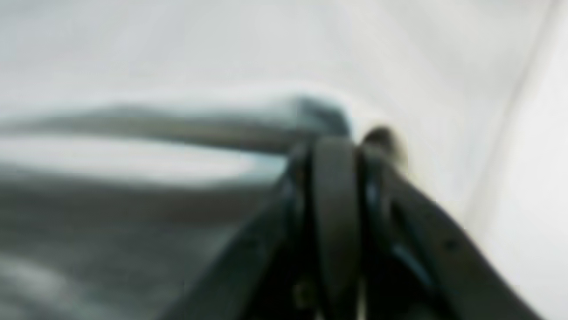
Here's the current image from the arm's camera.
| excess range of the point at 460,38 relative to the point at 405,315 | 10.6 cm |
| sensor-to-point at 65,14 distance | 20.2 cm |
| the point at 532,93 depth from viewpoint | 18.3 cm |
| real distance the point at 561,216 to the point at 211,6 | 16.0 cm |
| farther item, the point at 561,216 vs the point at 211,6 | the point at 211,6 |
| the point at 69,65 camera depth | 19.2 cm |
